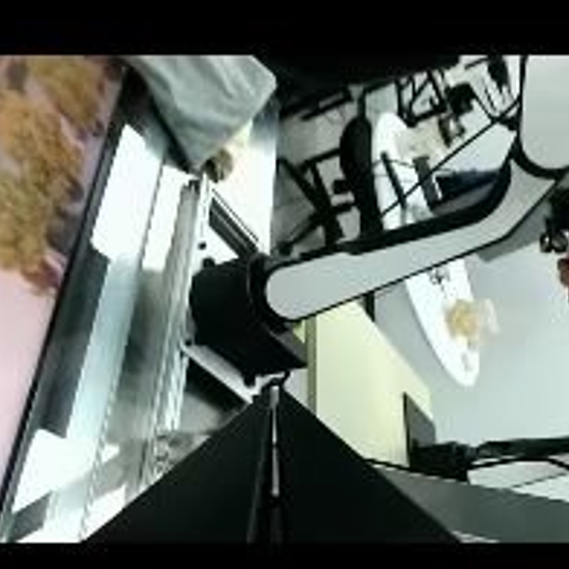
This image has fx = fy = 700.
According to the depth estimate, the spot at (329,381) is 93.2 centimeters from the camera.
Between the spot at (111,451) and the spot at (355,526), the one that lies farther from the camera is the spot at (111,451).
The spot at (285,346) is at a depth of 72.2 centimeters.
